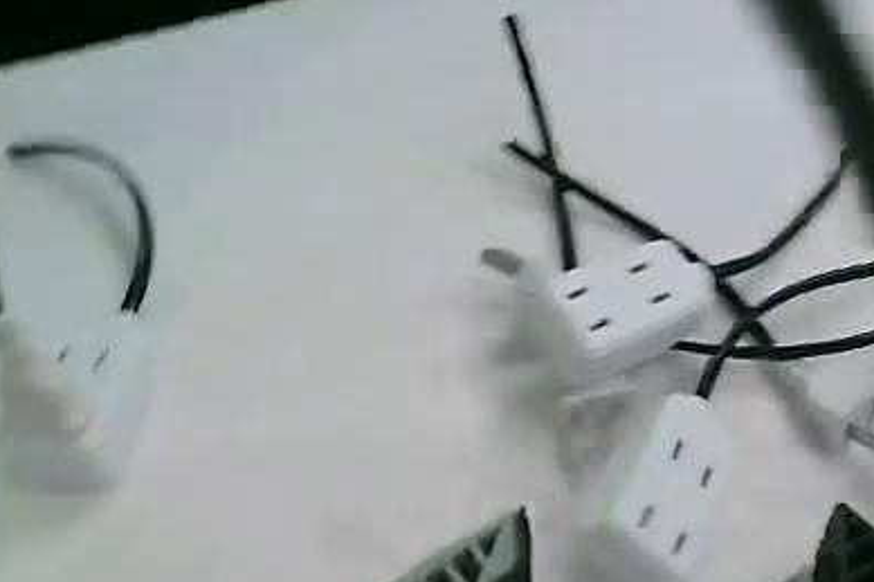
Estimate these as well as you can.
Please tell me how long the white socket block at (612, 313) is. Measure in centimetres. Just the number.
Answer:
5.4
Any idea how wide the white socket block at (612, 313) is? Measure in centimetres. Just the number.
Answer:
3.2
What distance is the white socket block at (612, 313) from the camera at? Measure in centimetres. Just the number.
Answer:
29.1
